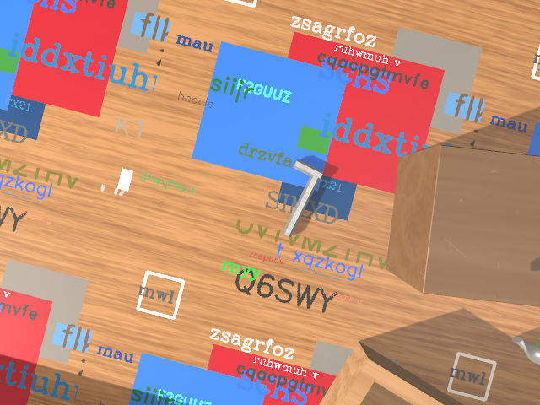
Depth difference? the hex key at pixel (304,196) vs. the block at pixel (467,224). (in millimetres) It's 56 millimeters farther away.
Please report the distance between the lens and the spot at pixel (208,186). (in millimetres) Somewhere near 237 millimeters.
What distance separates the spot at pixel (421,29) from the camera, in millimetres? 234 millimeters.
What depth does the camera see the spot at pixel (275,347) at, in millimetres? That's 238 millimeters.
